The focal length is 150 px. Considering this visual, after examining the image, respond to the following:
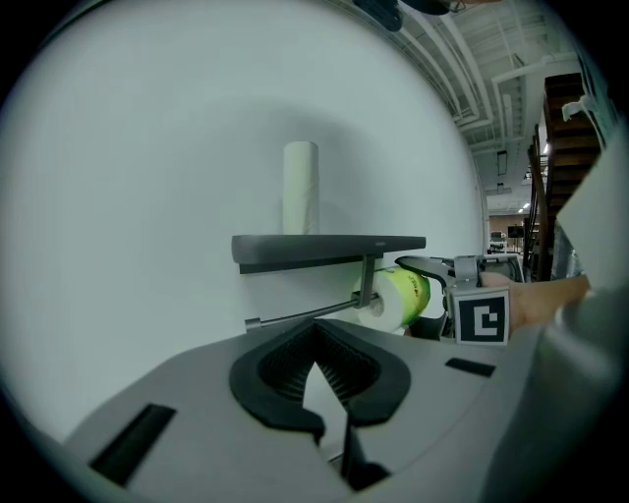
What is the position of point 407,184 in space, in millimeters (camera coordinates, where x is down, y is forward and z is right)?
(-175, 340, 249)

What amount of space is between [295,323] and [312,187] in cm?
12.4

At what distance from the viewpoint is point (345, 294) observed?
0.866 feet

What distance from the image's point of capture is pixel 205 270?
0.528 feet

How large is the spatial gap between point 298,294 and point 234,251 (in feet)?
0.471

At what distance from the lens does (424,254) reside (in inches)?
15.96

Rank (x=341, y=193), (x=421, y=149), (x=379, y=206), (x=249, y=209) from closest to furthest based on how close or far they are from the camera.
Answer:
(x=249, y=209)
(x=341, y=193)
(x=379, y=206)
(x=421, y=149)

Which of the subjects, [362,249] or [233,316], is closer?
[362,249]

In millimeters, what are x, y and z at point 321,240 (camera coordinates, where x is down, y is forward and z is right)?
(-8, 121, 6)

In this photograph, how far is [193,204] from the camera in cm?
14.7

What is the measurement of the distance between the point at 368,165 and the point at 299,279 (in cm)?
25.8

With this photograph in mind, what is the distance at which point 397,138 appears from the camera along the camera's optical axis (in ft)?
1.035

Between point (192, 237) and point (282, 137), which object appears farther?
point (282, 137)

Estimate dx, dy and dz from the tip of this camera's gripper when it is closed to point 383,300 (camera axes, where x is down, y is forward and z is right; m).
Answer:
(0.019, 0.084, 0.091)

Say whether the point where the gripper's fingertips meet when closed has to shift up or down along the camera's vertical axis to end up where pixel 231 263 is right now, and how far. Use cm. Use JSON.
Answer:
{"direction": "up", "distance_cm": 3.5}

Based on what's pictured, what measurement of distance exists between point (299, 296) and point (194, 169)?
0.229m

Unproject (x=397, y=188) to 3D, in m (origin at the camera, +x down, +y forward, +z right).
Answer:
(-0.150, 0.319, 0.203)

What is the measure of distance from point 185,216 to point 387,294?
27.9 cm

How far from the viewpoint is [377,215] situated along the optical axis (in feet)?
0.953

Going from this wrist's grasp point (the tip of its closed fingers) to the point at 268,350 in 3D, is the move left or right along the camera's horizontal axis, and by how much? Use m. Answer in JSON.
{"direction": "left", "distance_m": 0.031}

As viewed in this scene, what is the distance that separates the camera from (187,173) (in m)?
0.138

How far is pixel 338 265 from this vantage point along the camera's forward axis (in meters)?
0.251

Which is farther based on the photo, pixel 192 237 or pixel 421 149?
pixel 421 149

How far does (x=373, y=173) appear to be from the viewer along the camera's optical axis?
27.8 centimetres

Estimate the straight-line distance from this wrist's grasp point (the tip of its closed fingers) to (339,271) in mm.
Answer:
148

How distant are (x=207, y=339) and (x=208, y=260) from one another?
0.373 feet

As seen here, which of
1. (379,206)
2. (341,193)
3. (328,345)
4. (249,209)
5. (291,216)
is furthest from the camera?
(379,206)
